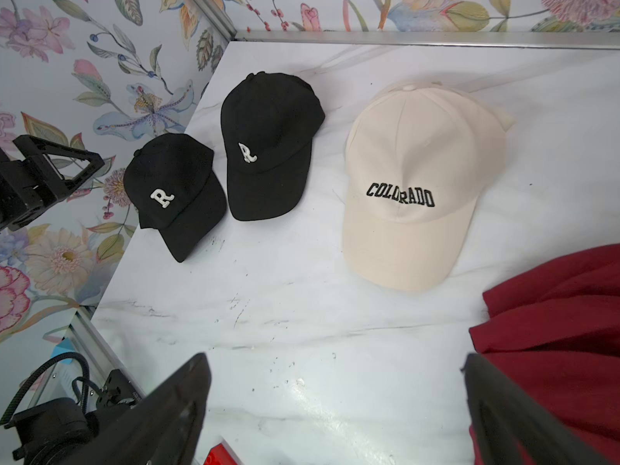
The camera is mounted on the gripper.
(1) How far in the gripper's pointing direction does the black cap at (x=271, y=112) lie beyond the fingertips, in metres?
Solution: Approx. 0.358 m.
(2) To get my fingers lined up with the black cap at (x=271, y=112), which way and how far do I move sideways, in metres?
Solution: Approximately 0.101 m left.
